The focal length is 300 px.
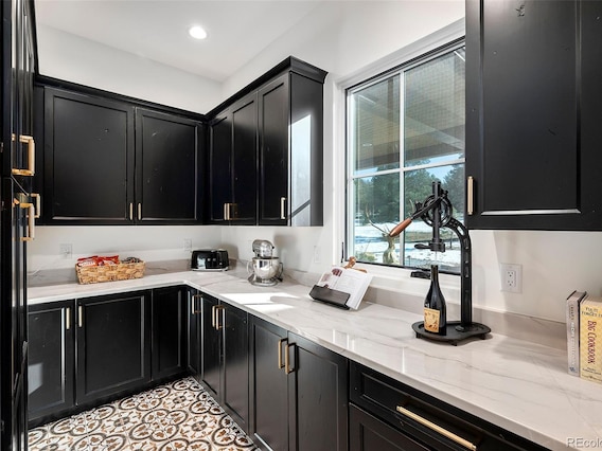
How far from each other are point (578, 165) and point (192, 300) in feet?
8.09

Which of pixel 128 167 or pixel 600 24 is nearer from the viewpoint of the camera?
pixel 600 24

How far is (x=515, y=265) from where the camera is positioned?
4.30 ft

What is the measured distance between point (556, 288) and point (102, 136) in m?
3.09

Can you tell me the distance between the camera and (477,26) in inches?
43.7

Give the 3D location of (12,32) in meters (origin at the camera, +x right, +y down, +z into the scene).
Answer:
(-0.76, -0.51, 0.77)

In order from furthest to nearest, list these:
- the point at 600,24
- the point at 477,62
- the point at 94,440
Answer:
the point at 94,440, the point at 477,62, the point at 600,24

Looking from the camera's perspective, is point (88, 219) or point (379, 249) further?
point (88, 219)

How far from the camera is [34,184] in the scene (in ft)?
7.01

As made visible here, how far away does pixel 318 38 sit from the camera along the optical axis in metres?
2.23

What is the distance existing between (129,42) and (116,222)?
166cm

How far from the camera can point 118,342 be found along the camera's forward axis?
224 cm

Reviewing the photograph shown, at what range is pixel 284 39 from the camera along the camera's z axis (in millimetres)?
2551

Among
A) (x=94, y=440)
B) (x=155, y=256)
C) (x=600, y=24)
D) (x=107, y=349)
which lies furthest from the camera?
(x=155, y=256)

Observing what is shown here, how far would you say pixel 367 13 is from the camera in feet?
6.18

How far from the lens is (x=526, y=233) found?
1.28 meters

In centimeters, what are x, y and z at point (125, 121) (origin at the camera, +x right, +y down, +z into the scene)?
(-151, -90, 254)

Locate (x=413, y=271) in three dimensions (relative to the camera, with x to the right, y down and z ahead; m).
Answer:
(0.64, 0.26, 1.71)

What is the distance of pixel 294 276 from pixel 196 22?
2208mm

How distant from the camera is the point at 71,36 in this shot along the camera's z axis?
2556 millimetres

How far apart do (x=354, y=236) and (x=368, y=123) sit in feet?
2.56

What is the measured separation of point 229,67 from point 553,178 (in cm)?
307

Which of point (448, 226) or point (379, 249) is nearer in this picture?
point (448, 226)
